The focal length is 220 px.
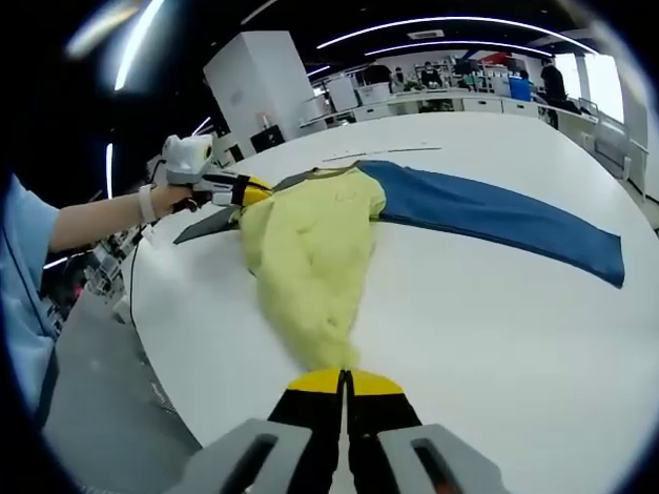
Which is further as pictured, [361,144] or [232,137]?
[232,137]

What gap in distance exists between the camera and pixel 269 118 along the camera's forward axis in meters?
2.477

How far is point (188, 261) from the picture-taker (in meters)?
0.378

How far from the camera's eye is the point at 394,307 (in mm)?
154

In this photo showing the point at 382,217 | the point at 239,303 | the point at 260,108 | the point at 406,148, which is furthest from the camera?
the point at 260,108

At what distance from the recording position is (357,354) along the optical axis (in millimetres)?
132

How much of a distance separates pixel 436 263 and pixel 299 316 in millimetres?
119

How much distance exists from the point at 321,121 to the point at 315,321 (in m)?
3.023

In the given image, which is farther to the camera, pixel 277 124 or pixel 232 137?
pixel 232 137

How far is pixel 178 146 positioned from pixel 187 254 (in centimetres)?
24.5

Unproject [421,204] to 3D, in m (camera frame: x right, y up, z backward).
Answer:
(0.106, 0.051, -0.238)

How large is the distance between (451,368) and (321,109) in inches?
110.47

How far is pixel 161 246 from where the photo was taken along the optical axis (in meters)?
0.603

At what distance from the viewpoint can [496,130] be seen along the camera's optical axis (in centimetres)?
40.3

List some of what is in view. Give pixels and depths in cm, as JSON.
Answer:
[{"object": "blue template", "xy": [498, 217], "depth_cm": 17.9}, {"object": "garment", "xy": [309, 259], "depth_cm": 19.8}]

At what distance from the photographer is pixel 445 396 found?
3.59 inches

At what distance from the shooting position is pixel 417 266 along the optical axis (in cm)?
17.5

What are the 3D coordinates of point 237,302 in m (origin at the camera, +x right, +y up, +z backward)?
(-0.102, -0.059, -0.223)
